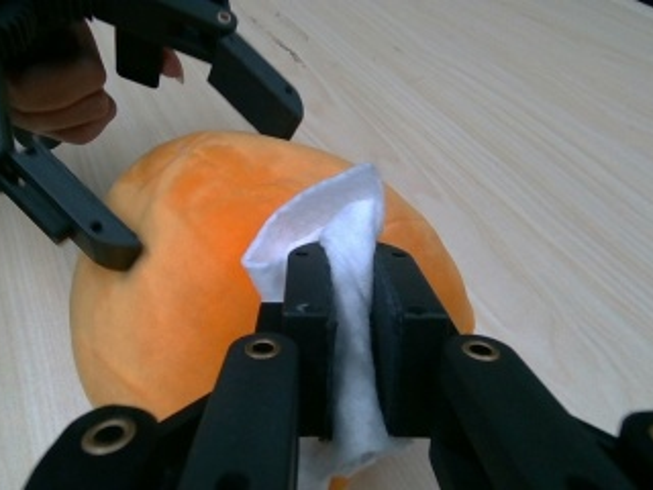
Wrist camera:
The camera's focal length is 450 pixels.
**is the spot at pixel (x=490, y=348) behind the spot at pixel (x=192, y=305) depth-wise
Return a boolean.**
false

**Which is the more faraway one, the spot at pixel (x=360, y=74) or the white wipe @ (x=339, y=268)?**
the spot at pixel (x=360, y=74)

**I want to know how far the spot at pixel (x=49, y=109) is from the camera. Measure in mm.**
169 millimetres

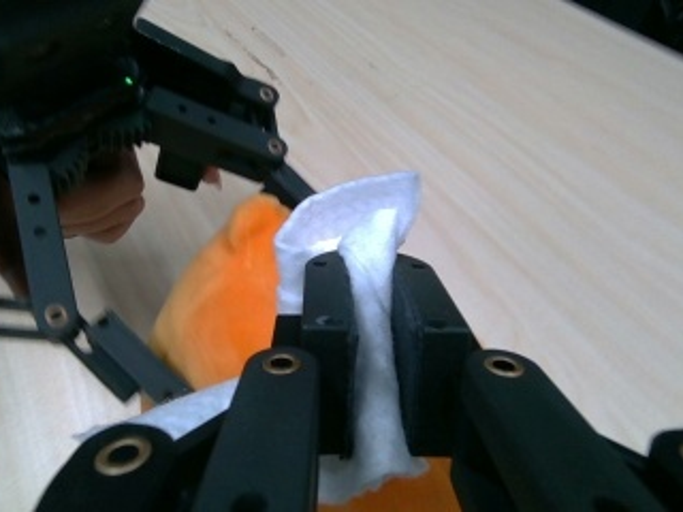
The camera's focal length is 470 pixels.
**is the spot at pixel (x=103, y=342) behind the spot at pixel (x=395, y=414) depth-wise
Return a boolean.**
true

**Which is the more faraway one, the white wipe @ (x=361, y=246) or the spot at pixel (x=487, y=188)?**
the spot at pixel (x=487, y=188)

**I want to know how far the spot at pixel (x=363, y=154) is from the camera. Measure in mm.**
324 millimetres

